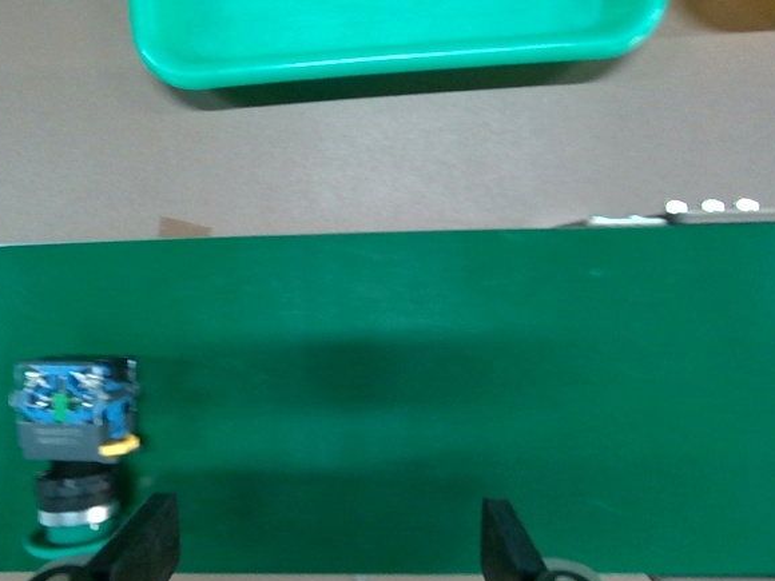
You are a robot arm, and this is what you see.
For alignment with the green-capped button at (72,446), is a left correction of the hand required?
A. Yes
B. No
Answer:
A
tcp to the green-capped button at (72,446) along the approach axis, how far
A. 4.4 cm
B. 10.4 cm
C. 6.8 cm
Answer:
A
